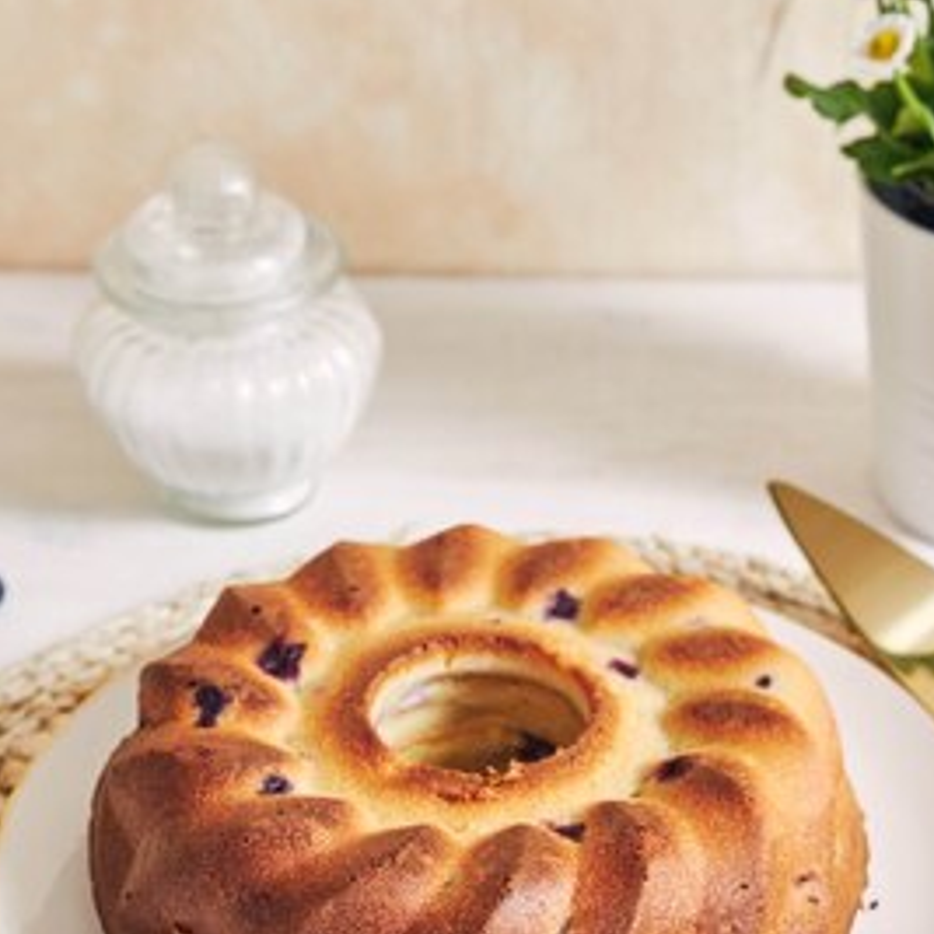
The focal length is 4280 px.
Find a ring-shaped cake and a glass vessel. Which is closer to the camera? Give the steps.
Ring-shaped cake: pixel (477, 827), depth ≈ 116.2 cm
Glass vessel: pixel (225, 344), depth ≈ 140.0 cm
Comparison: 116.2 < 140.0
Closer: ring-shaped cake
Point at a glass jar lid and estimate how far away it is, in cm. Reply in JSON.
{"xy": [215, 239], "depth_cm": 138.8}
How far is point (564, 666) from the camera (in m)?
1.225
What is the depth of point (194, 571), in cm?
141.1
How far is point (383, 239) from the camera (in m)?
1.596
